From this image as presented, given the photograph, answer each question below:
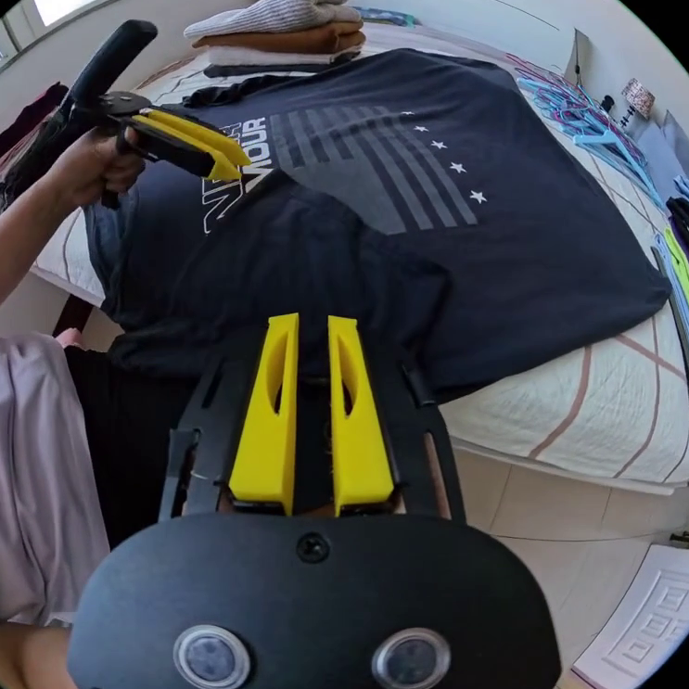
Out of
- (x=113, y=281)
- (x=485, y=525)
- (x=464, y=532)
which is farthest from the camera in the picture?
(x=485, y=525)

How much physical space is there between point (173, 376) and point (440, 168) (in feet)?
1.195

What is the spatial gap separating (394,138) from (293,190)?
162mm

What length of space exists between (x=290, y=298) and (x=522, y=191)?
0.314 metres

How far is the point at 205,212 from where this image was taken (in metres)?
0.229

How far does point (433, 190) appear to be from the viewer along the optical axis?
238 millimetres

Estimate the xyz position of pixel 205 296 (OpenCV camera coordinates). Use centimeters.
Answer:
(-12.9, -4.6, 21.8)

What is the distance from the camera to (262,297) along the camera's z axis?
21.0cm

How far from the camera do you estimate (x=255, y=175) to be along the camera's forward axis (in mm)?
241

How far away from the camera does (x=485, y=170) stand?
25.8 centimetres

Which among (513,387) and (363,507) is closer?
(363,507)

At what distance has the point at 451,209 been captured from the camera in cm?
23.2

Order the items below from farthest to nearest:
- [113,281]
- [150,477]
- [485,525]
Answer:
1. [485,525]
2. [113,281]
3. [150,477]

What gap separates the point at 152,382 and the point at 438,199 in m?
0.343

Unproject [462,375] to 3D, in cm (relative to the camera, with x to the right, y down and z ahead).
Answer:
(9.3, 2.3, 19.4)

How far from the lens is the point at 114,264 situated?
9.11 inches

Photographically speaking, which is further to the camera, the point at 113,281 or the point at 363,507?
the point at 113,281

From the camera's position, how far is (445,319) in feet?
0.662

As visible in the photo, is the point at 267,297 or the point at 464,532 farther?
the point at 267,297

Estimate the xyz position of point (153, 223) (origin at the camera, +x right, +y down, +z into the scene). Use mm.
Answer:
(-216, -142, 230)

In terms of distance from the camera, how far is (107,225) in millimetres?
234

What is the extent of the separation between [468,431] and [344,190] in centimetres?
27.3

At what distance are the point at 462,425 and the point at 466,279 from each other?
14.0 centimetres
